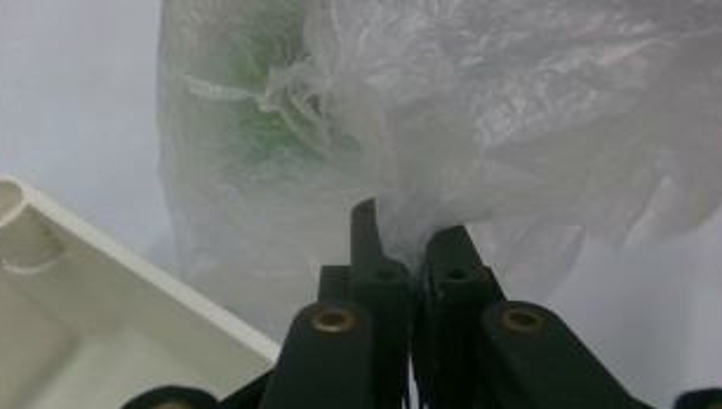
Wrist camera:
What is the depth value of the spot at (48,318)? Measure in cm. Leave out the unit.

18.2

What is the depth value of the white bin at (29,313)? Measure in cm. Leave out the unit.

17.4

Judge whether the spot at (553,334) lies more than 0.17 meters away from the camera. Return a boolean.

False

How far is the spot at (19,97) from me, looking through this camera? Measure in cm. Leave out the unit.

26.7

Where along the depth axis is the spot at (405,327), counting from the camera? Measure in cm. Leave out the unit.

8.2

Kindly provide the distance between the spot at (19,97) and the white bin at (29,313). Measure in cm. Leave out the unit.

14.8

